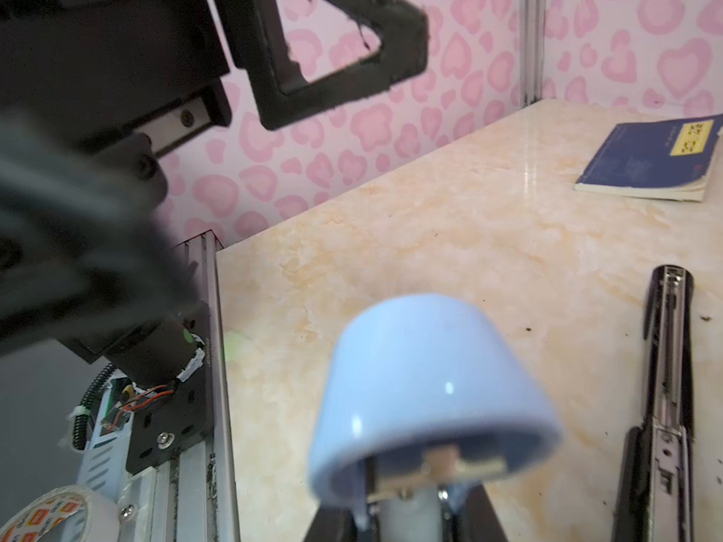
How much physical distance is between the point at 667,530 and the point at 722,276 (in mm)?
231

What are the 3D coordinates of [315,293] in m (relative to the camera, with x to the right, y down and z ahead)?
(-0.053, 0.026, 0.417)

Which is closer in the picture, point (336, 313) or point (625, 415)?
point (625, 415)

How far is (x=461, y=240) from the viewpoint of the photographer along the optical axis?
0.406m

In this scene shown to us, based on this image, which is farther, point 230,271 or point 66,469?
point 230,271

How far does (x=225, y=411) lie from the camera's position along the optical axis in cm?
32.8

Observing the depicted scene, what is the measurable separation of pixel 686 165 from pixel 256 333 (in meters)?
0.524

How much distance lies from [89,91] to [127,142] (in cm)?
1.4

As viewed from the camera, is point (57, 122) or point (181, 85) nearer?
point (57, 122)

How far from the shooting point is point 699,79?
0.447 m

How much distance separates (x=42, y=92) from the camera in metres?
0.095

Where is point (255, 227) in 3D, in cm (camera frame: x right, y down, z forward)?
(-20.0, -7.8, 68.1)

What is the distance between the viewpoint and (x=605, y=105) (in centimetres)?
59.5

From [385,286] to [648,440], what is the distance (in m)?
0.265

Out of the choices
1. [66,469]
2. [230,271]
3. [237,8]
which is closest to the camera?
[237,8]

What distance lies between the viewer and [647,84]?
514 mm

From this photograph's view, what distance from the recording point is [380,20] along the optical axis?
101 mm

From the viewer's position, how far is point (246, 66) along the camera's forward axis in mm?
134

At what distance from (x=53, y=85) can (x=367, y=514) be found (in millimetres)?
123

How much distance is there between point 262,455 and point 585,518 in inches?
9.17

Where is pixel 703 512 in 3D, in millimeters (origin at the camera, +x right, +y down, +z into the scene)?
(188, 125, 161)

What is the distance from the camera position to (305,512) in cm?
23.7

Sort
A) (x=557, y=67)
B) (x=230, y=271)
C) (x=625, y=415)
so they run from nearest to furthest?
(x=625, y=415) → (x=230, y=271) → (x=557, y=67)
